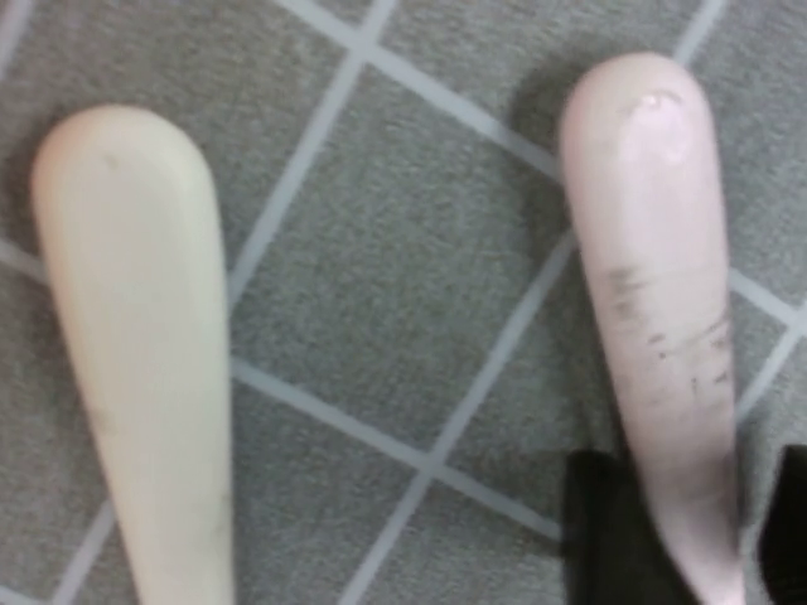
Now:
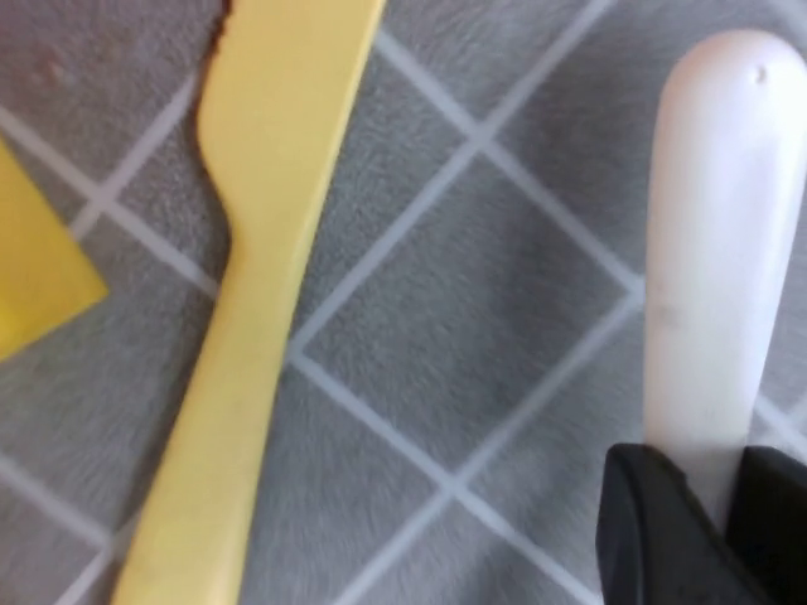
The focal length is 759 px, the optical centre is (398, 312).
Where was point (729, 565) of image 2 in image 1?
on the gripper
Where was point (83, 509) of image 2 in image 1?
out of view
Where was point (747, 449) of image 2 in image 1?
on the gripper
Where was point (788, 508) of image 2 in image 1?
on the gripper
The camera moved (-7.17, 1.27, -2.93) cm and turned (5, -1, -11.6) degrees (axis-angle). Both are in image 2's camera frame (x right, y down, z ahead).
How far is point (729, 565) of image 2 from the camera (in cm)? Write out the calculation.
In image 1: it moves with the camera, so can't triangulate
Depth by eye ≈ 7.7 cm
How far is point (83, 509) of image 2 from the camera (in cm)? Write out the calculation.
In image 1: out of view, so can't triangulate
Depth by eye ≈ 14.1 cm
